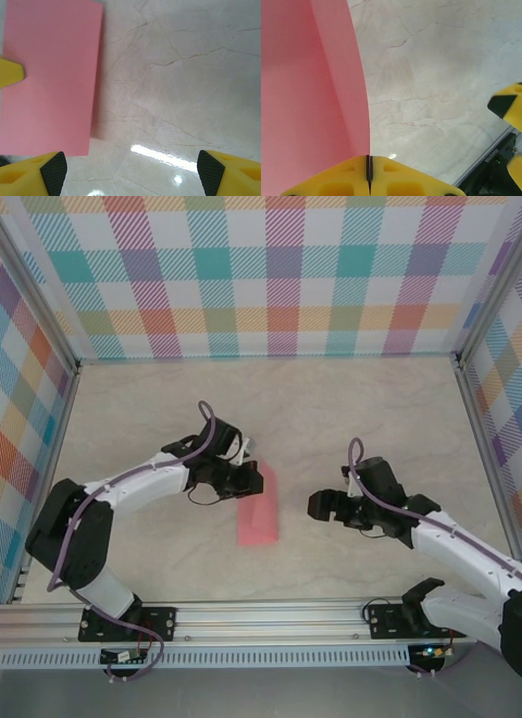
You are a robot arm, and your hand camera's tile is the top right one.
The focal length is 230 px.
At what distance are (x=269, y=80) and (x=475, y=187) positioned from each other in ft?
1.289

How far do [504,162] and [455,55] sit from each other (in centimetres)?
25.7

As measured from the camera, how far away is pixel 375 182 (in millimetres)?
70

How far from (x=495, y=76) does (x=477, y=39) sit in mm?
99

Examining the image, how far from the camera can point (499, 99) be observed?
0.231 m

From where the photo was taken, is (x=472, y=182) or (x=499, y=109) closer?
(x=499, y=109)

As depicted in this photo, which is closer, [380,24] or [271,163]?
[271,163]

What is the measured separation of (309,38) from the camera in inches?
5.99

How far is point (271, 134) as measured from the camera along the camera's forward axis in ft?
0.496

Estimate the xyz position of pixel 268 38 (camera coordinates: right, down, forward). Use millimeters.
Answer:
(-75, -37, 134)

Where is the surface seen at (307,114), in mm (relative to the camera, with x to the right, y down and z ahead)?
(-61, 12, 166)

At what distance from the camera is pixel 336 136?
0.188m

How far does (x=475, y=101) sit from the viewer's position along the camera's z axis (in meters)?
0.359

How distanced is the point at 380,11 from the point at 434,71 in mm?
103

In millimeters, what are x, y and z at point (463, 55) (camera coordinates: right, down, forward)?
(91, -55, 301)

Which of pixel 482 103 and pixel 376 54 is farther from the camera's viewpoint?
pixel 482 103

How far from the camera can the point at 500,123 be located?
0.455 metres

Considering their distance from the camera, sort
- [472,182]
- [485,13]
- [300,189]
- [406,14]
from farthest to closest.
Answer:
[472,182] > [485,13] > [406,14] > [300,189]

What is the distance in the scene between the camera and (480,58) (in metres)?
0.337

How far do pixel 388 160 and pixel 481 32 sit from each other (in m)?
0.286

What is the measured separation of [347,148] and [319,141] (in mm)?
28

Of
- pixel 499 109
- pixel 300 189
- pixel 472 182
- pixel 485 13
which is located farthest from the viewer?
pixel 472 182

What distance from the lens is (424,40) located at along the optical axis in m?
0.239
